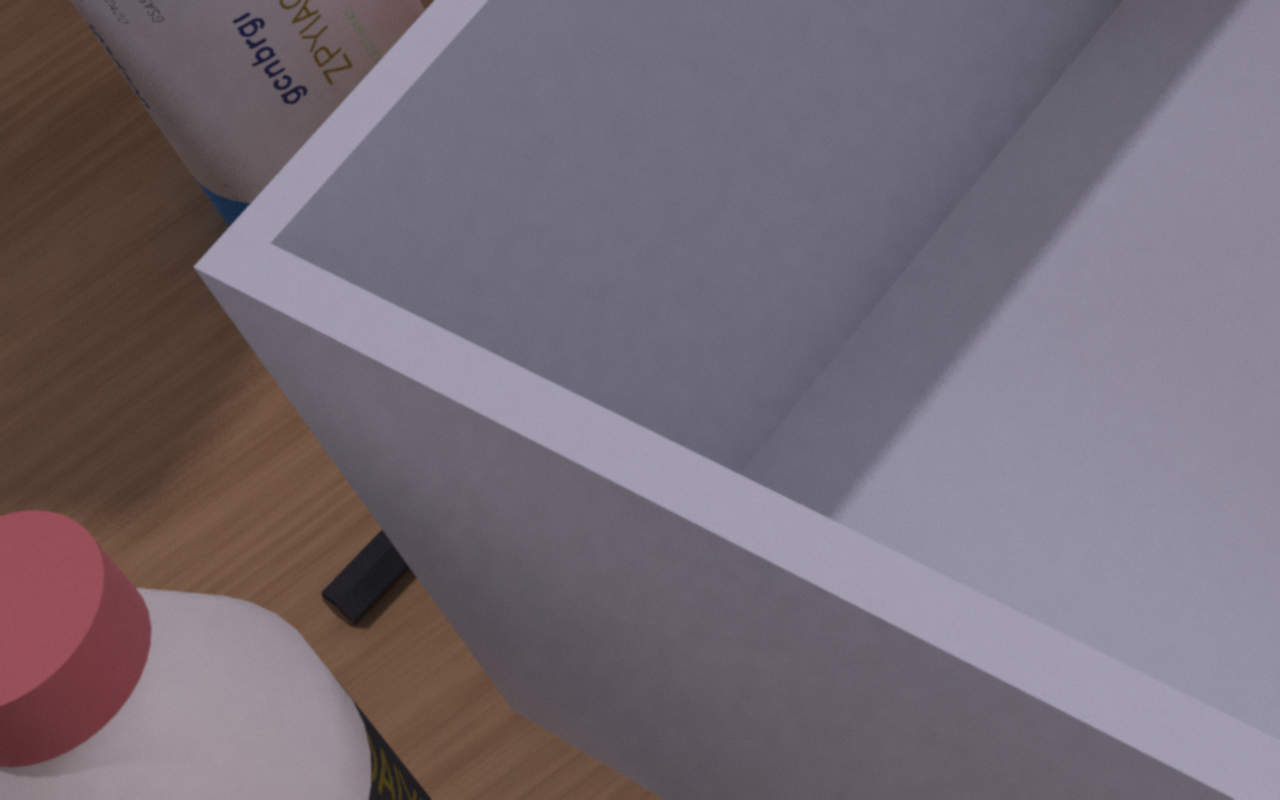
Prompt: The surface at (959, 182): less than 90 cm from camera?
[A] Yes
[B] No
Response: [A] Yes

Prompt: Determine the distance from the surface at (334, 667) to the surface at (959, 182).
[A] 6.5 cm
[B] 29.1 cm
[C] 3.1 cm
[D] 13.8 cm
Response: [D] 13.8 cm

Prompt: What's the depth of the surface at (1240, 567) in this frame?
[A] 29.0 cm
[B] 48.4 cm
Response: [B] 48.4 cm

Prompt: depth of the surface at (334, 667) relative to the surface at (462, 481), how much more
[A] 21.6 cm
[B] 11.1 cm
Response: [B] 11.1 cm

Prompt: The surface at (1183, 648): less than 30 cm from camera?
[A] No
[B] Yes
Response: [A] No

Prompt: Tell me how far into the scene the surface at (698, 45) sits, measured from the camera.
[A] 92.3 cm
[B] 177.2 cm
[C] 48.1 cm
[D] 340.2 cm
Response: [C] 48.1 cm

